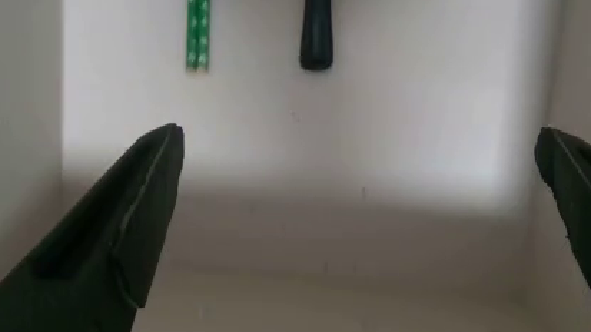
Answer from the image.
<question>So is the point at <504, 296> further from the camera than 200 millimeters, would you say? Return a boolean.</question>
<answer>true</answer>
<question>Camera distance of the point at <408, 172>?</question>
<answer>325 millimeters</answer>
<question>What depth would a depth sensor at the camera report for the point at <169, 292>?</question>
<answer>316 millimeters</answer>
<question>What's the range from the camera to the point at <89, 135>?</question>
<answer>332 millimeters</answer>
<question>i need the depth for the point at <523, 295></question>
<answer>332 millimeters</answer>
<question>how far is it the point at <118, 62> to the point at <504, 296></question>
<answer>318 millimeters</answer>
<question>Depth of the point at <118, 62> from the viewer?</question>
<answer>323 millimeters</answer>
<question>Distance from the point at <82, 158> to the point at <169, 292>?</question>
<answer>111 millimeters</answer>
